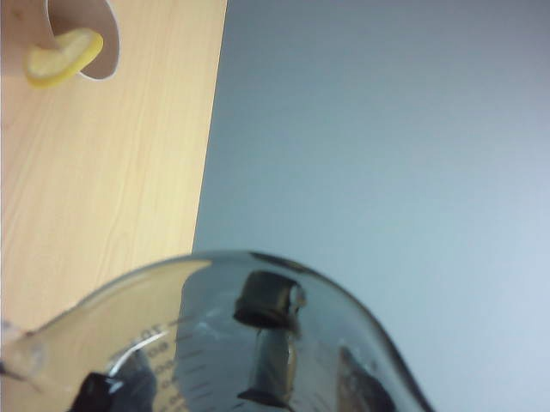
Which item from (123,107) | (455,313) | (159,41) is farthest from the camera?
(455,313)

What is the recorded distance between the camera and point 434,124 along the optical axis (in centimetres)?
69.8

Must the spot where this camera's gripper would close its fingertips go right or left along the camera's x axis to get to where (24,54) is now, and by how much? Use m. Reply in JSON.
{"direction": "left", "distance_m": 0.157}

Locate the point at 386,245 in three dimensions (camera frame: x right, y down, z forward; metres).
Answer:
(0.180, 0.070, 0.663)

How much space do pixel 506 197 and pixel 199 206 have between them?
533 mm

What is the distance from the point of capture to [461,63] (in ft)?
2.350

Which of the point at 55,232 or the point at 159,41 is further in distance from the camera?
the point at 159,41

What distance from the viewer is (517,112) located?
2.220 feet

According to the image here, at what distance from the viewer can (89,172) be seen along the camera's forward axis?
41.3 cm

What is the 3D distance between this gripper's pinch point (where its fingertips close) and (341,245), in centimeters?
59.3

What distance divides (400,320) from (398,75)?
440mm

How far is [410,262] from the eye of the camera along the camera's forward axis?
65.0 cm

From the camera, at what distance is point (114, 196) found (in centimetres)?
45.5

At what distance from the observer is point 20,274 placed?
332mm

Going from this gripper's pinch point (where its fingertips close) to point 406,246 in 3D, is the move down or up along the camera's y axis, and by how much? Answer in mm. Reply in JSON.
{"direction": "down", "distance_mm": 33}

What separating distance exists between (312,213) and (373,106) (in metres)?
0.232

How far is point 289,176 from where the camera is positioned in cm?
72.4

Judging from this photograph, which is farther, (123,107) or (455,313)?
(455,313)

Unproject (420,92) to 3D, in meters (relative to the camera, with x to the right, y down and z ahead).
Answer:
(0.257, -0.206, 0.717)

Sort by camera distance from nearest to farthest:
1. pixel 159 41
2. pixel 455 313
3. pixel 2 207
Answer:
pixel 2 207, pixel 159 41, pixel 455 313

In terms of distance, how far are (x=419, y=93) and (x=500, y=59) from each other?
153 millimetres

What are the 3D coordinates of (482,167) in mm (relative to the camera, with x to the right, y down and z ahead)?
(343, -63, 664)

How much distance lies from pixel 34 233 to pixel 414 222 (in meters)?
0.546

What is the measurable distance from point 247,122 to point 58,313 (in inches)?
19.59

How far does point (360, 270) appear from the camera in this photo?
26.04 inches

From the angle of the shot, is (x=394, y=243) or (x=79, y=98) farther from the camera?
(x=394, y=243)

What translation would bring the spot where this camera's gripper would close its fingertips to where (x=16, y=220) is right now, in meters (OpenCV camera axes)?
(-0.211, -0.024, 0.232)
